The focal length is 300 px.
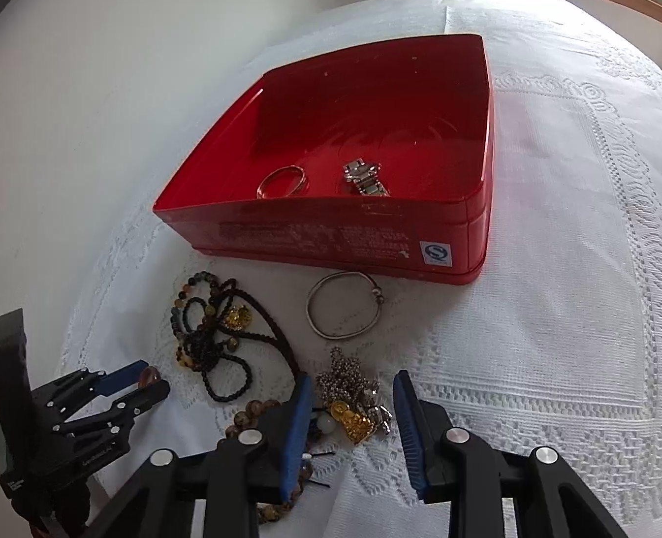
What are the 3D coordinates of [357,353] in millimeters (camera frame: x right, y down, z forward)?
(14, 46, 163)

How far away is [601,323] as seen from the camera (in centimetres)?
11.1

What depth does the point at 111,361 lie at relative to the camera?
265 millimetres

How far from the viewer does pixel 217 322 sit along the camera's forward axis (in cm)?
21.3

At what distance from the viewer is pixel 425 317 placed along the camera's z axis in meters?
0.158

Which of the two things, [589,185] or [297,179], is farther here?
[297,179]

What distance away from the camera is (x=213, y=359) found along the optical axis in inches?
7.76

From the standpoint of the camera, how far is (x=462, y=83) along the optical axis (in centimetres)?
23.9

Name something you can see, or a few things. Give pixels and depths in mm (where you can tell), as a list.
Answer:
- box (333,235): 161 mm
- thin ring-shaped band (284,182)
- metal watch (365,178): 208 mm

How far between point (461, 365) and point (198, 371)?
0.175 metres

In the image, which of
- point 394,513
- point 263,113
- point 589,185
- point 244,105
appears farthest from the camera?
point 263,113

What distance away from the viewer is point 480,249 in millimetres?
139

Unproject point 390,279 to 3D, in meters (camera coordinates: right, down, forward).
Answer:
(0.035, 0.006, 0.178)

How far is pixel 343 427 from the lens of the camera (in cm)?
14.2

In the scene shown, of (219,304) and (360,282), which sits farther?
(219,304)

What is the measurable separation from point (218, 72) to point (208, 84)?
0.056 metres

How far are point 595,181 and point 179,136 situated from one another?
687 millimetres

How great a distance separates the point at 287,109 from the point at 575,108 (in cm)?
32.1
